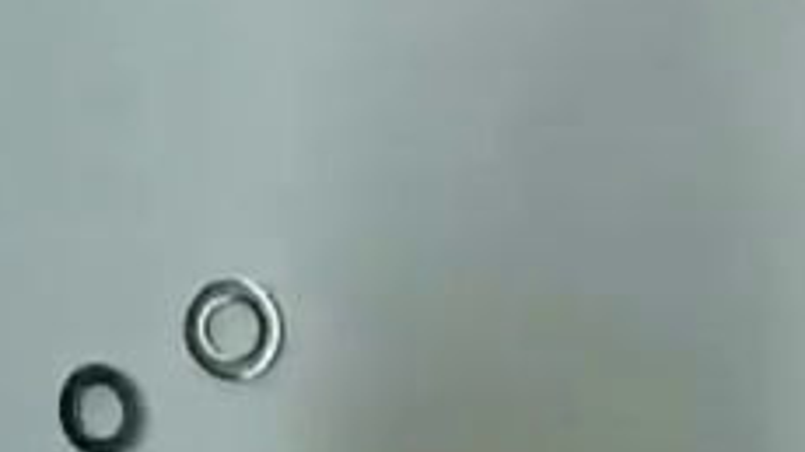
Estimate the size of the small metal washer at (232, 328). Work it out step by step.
True span ≈ 2.0 cm
Edge pixels: (232, 278), (232, 380)
Span in pixels = 380 - 278 = 102 px
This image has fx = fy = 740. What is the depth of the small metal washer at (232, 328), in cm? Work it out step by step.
Depth = focal length * true span / span in pixels = 740 * 2.0 / 102 = 14.5 cm
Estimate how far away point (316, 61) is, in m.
0.15
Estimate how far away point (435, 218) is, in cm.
14.2
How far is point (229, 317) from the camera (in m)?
0.14
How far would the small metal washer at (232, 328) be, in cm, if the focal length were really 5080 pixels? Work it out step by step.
Depth = focal length * true span / span in pixels = 5080 * 2.0 / 102 = 99.6 cm
